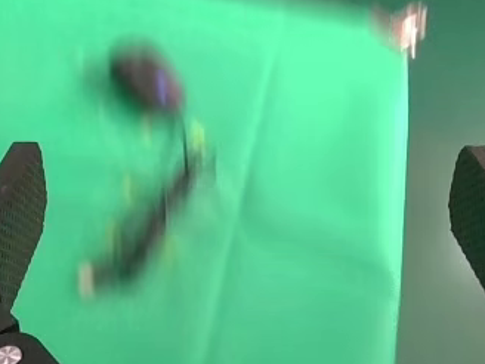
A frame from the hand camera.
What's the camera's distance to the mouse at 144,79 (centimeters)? 62.0 cm
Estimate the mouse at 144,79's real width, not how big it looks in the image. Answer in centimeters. 6.3 cm
